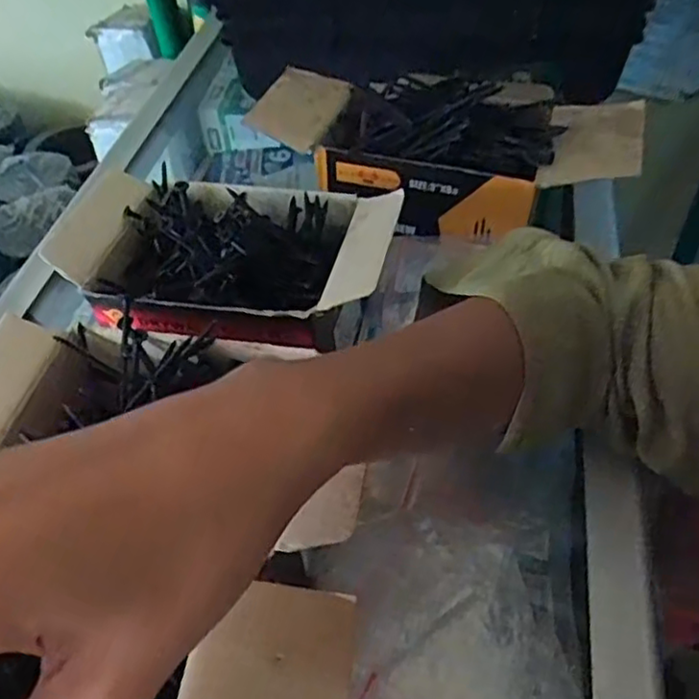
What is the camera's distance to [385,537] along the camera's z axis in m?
0.29

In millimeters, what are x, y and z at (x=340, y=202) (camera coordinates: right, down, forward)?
(-5, -78, 358)

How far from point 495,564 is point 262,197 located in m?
0.23

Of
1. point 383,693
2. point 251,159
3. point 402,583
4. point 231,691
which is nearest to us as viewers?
point 231,691

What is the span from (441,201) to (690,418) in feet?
0.63

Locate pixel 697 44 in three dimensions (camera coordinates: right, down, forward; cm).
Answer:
(41.7, -36.5, 80.7)

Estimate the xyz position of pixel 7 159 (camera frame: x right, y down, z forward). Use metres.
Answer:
(-0.464, -0.257, 0.912)

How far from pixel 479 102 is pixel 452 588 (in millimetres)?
289

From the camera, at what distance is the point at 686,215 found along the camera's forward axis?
0.89 metres

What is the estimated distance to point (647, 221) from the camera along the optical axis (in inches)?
35.17

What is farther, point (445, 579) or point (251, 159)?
point (251, 159)

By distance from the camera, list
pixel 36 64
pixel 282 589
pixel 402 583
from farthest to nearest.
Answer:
pixel 36 64, pixel 402 583, pixel 282 589

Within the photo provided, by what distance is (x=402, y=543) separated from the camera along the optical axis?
287 millimetres

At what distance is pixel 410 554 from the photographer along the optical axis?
11.19 inches

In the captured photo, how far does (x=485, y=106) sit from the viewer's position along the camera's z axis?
1.367ft

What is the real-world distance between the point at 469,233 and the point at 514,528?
0.620 feet

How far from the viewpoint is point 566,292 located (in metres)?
0.27

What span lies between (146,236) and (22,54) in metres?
0.93

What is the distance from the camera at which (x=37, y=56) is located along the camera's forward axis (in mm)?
1075

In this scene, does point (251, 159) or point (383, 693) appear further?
point (251, 159)

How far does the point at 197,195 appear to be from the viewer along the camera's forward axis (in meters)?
0.38

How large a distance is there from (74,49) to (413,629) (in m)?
1.06
